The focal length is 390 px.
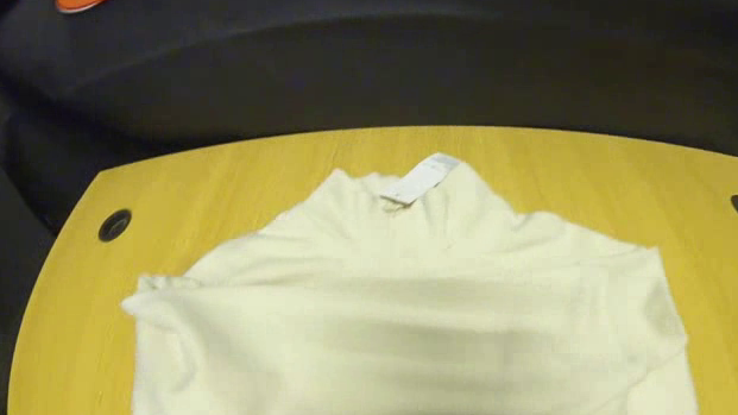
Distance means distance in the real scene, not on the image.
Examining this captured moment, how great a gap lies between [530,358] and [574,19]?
363 millimetres

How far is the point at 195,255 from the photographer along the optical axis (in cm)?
36.1

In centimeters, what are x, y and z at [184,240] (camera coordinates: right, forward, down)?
(-20.1, 37.8, 2.7)

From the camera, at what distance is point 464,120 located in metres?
0.435

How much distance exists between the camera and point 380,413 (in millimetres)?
202

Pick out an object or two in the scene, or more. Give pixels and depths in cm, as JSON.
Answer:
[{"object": "white garment", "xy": [417, 358], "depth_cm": 23.0}]

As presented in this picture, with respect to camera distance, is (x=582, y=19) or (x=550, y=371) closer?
(x=550, y=371)

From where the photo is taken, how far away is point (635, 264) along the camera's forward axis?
27.0cm

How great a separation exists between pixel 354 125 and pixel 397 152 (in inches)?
2.80

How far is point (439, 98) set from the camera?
0.408m

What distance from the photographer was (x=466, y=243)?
29.9cm

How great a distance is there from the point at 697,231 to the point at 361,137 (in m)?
0.415

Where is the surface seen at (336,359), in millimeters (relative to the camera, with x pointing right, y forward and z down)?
(-26, 239, 114)

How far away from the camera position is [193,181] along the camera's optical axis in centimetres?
45.6

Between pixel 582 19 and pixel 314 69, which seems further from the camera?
pixel 314 69

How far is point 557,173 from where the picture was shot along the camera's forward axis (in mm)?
386

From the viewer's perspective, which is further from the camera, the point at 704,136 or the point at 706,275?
the point at 704,136

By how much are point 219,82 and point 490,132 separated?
332mm
